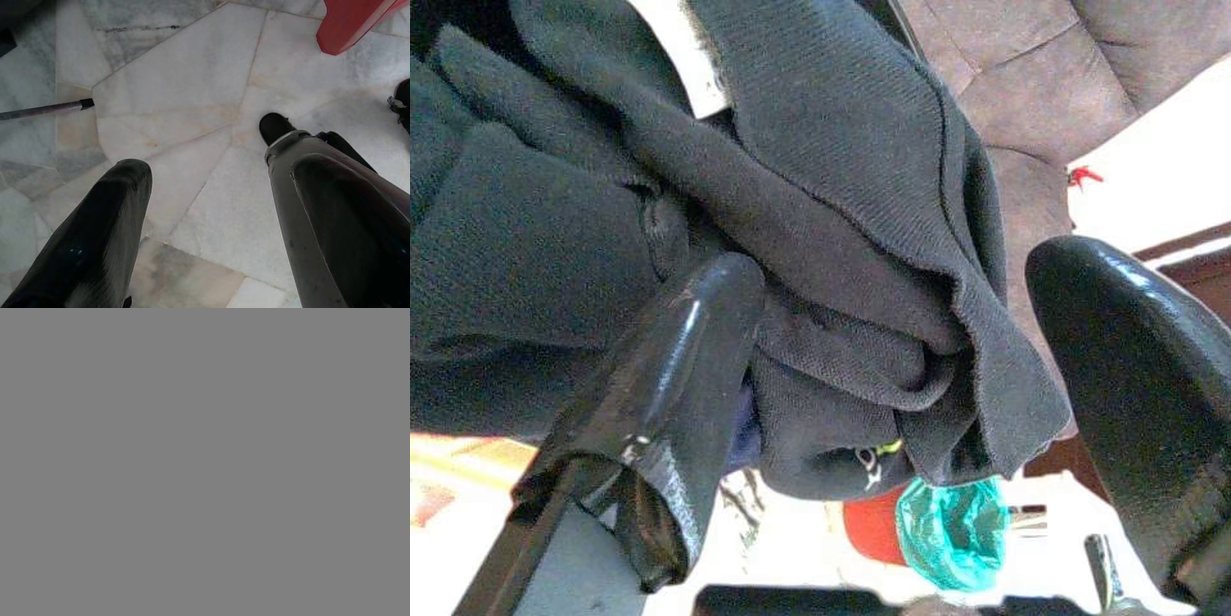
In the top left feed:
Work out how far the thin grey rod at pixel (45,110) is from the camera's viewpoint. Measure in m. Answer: 0.592m
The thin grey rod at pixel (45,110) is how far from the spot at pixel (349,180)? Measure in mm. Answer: 670mm
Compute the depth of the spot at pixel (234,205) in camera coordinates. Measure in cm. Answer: 64.4cm
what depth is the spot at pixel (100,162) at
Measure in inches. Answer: 27.6in
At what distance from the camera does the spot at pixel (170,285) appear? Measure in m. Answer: 0.714m
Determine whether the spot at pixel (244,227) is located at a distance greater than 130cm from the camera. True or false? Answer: false
